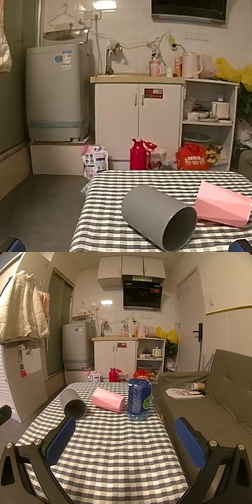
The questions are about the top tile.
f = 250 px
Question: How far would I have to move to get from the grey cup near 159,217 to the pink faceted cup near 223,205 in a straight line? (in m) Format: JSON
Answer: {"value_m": 0.13}

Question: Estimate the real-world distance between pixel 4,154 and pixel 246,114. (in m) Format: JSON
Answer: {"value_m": 2.05}

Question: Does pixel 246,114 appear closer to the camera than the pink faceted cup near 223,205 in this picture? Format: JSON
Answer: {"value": false}

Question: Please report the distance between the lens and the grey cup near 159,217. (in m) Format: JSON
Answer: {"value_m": 0.30}

